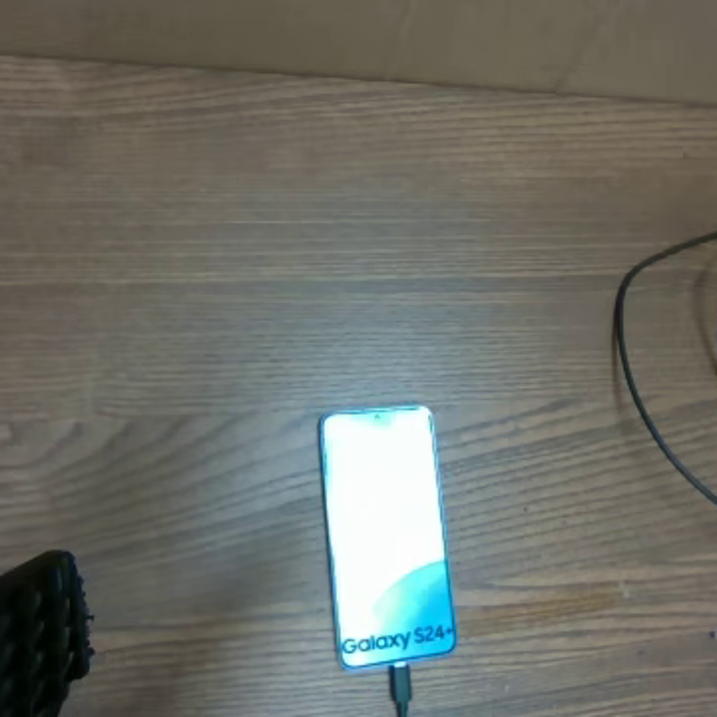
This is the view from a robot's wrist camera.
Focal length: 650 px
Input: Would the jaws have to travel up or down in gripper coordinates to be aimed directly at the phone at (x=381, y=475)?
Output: down
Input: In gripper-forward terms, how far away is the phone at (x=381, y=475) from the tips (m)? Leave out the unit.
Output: 0.274
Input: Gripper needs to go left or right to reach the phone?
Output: left
